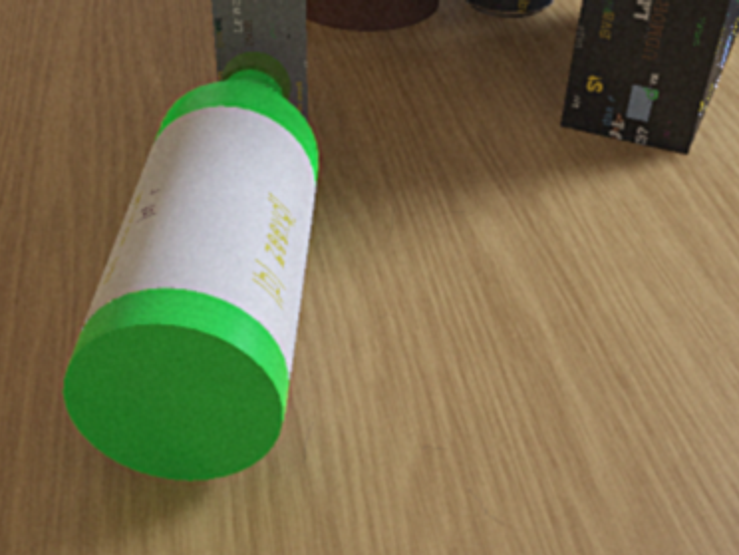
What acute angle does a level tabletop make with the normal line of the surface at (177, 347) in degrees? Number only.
0
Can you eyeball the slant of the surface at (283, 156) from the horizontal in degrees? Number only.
45
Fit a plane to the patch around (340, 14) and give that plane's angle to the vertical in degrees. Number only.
5
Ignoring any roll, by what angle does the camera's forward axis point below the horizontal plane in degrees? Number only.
37
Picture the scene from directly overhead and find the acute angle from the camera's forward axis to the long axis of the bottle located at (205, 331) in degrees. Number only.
1
